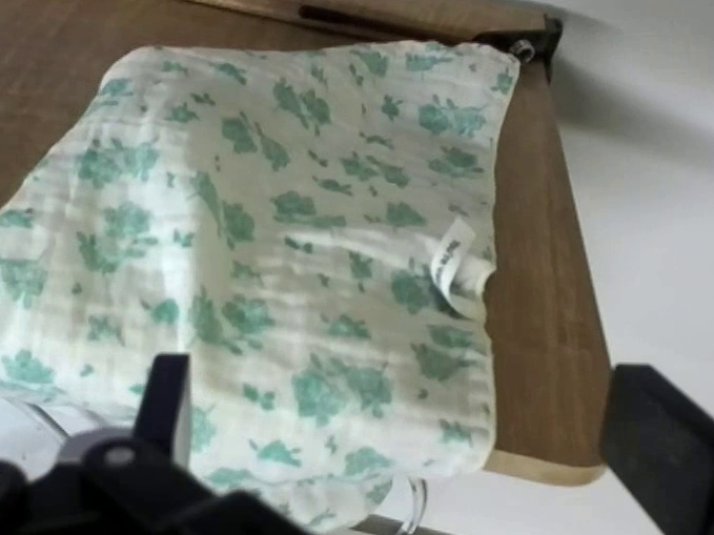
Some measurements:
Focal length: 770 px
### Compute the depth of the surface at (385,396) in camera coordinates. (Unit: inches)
8.1 in.

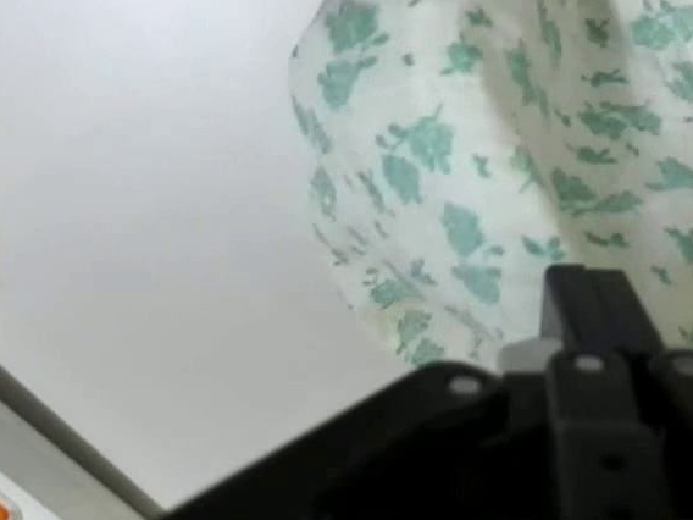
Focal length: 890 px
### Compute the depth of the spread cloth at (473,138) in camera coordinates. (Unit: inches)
7.3 in.

